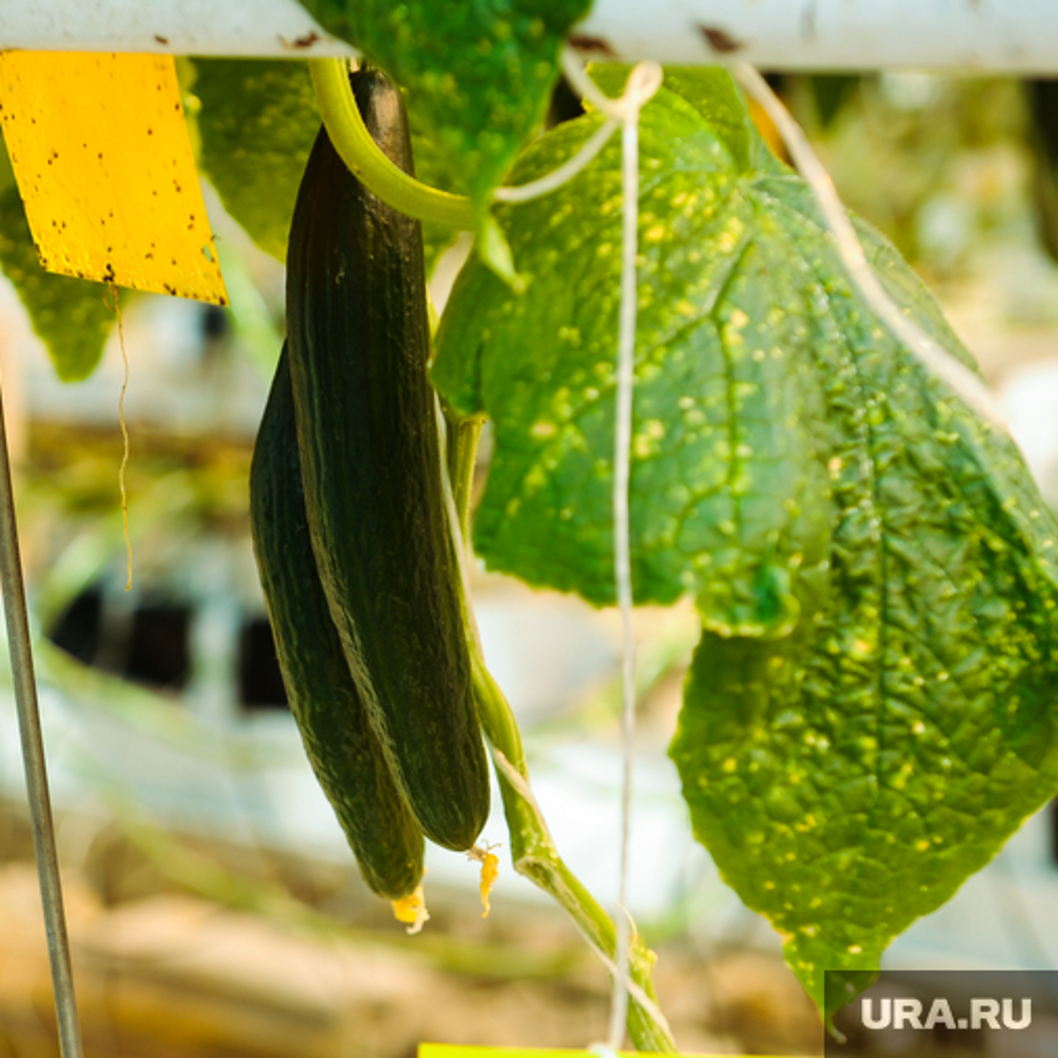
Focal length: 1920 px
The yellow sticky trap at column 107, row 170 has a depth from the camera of 0.540 m.
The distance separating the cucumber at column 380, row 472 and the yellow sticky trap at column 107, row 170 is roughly 0.125 m.
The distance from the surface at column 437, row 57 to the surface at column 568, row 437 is 0.094 m.
